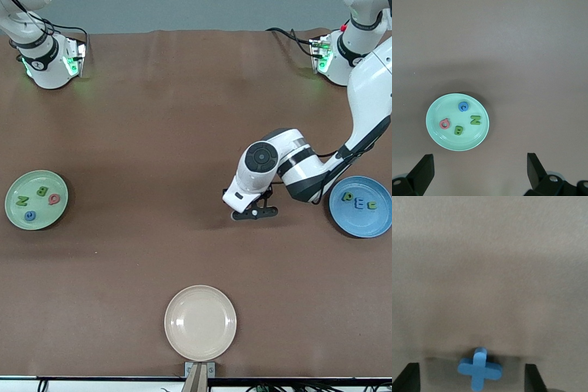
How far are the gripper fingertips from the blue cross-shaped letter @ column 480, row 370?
Close to 1.9 cm.
